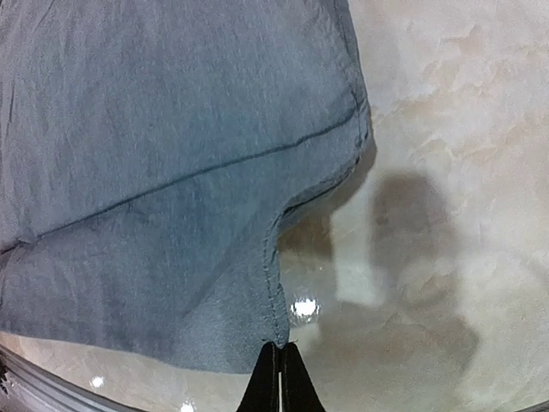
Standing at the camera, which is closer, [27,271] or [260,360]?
[260,360]

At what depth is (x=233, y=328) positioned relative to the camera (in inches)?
6.25

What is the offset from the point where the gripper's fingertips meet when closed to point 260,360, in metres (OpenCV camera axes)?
(-0.006, -0.006, -0.014)

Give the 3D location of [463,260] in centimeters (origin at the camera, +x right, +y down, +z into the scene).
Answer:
(9.9, 2.9, 13.1)

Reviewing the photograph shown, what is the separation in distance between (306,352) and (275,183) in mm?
100

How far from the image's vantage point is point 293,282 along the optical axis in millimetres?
153

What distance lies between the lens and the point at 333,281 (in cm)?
14.9

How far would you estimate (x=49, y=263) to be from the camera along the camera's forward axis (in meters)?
0.192

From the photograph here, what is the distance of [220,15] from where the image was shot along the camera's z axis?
140mm

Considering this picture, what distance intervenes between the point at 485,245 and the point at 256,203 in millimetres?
126

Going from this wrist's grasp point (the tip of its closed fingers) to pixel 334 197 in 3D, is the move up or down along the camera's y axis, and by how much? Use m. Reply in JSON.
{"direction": "up", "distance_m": 0.056}

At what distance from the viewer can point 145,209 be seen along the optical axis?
165mm

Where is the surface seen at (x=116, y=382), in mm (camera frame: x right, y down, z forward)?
(-146, 163, 207)

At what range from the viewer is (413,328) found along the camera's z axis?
0.465 ft

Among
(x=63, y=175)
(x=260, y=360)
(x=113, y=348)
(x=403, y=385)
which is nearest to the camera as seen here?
(x=260, y=360)

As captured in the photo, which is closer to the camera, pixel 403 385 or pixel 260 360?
pixel 260 360

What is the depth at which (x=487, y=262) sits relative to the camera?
128 millimetres

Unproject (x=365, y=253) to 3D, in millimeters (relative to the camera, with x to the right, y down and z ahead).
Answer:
(46, 25, 143)

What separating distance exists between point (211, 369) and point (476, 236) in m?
0.181

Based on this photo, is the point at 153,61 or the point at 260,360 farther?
the point at 153,61

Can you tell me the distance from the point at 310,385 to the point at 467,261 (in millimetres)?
115

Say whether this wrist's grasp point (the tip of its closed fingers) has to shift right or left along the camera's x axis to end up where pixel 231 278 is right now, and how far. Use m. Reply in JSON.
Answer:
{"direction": "left", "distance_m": 0.026}

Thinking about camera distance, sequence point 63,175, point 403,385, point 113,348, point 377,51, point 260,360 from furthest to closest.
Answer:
point 113,348, point 63,175, point 403,385, point 377,51, point 260,360

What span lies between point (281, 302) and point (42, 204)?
20.0cm

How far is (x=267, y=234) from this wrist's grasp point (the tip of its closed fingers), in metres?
0.069

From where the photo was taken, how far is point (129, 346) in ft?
0.627

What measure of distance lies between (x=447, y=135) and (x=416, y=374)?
5.50 inches
